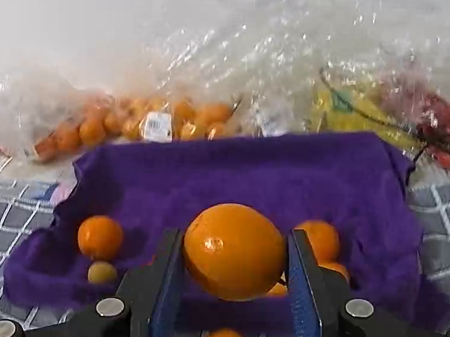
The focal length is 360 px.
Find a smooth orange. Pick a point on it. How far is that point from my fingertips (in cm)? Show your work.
Where the fingertips would meet: pixel (237, 247), depth ≈ 12.9 cm
Smooth orange: pixel (235, 252), depth ≈ 10.3 cm
Forward = object depth - fingertip depth = 10.3 - 12.9 = -2.6 cm
Right of the fingertips ≈ -0.1 cm
Down from the fingertips ≈ -0.6 cm
Straight-line distance = √(forward² + right² + down²) = √((-2.6)² + (-0.1)² + (-0.6)²) = 2.7 cm
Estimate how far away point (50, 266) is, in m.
0.299
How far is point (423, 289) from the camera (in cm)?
23.9
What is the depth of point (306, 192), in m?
0.359
